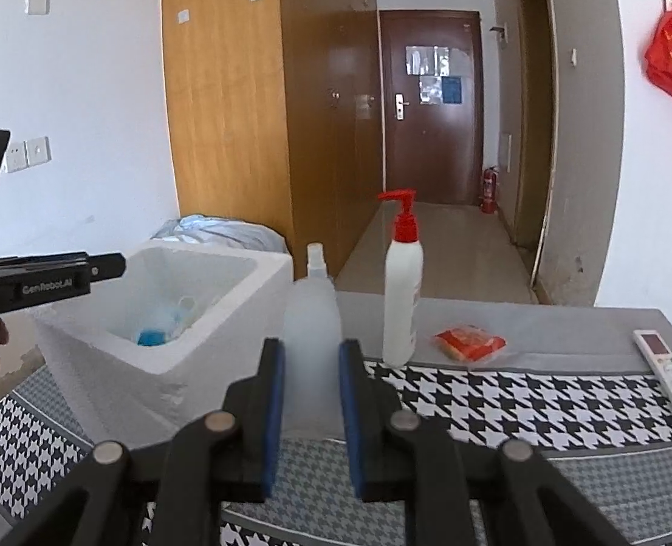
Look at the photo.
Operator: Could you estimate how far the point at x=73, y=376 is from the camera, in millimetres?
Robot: 231 mm
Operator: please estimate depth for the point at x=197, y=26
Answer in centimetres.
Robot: 125.3 cm
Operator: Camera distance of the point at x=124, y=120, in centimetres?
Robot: 122.6 cm
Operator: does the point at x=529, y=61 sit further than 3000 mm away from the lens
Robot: No
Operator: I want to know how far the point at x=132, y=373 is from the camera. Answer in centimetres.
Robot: 19.0 cm
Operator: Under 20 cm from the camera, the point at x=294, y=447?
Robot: No
